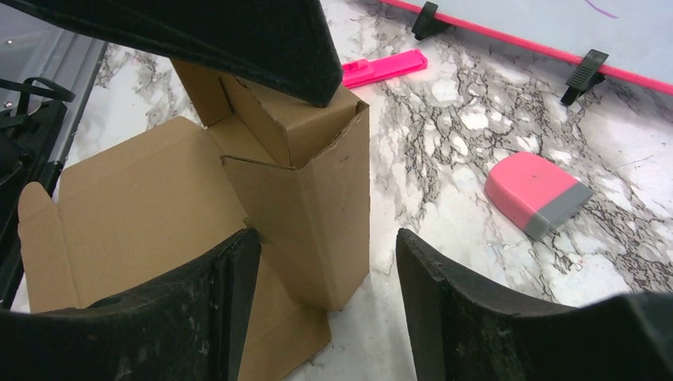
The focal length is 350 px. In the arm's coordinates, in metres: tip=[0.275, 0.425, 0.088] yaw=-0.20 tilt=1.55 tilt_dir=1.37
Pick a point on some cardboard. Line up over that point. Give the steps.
Cardboard: at (300, 182)
Where the gripper would land: (326, 236)
Error right in the image ≈ -0.002 m
Error up in the image ≈ -0.009 m (as if seen from straight overhead; perspective puts the point's pixel above the landing spot)
Image right, in the arm's axes = (cos(yaw), sin(yaw)) = (cos(-0.20), sin(-0.20)) = (0.980, -0.199)
Image up, in the arm's axes = (-sin(yaw), cos(yaw)) = (0.199, 0.980)
Move = error right * image right + error up * image up = -0.002 * (0.980, -0.199) + (-0.009) * (0.199, 0.980) = (-0.004, -0.008) m
New position = tip + move = (0.275, 0.425) + (-0.004, -0.008) = (0.271, 0.417) m
Length of the move = sqrt((-0.004)^2 + (-0.008)^2) = 0.009 m
Lined up before the move (within 0.02 m)? 0.009 < 0.02, so yes
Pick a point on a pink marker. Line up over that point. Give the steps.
Pink marker: at (365, 71)
Where the gripper would land: (326, 236)
Error right in the image ≈ 0.027 m
Error up in the image ≈ 0.209 m
Image right, in the arm's axes = (cos(yaw), sin(yaw)) = (cos(-0.20), sin(-0.20)) = (0.980, -0.199)
Image up, in the arm's axes = (-sin(yaw), cos(yaw)) = (0.199, 0.980)
Move = error right * image right + error up * image up = 0.027 * (0.980, -0.199) + 0.209 * (0.199, 0.980) = (0.068, 0.199) m
New position = tip + move = (0.275, 0.425) + (0.068, 0.199) = (0.343, 0.624) m
Length of the move = sqrt(0.068^2 + 0.199^2) = 0.210 m
Lined up before the move (within 0.02 m)? 0.210 >= 0.02, so no
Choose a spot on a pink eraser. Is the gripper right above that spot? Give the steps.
Pink eraser: at (536, 194)
Where the gripper would land: (326, 236)
Error right in the image ≈ 0.123 m
Error up in the image ≈ 0.052 m
Image right, in the arm's axes = (cos(yaw), sin(yaw)) = (cos(-0.20), sin(-0.20)) = (0.980, -0.199)
Image up, in the arm's axes = (-sin(yaw), cos(yaw)) = (0.199, 0.980)
Move = error right * image right + error up * image up = 0.123 * (0.980, -0.199) + 0.052 * (0.199, 0.980) = (0.131, 0.026) m
New position = tip + move = (0.275, 0.425) + (0.131, 0.026) = (0.406, 0.451) m
Length of the move = sqrt(0.131^2 + 0.026^2) = 0.134 m
Lined up (within 0.02 m)? 0.134 >= 0.02, so no
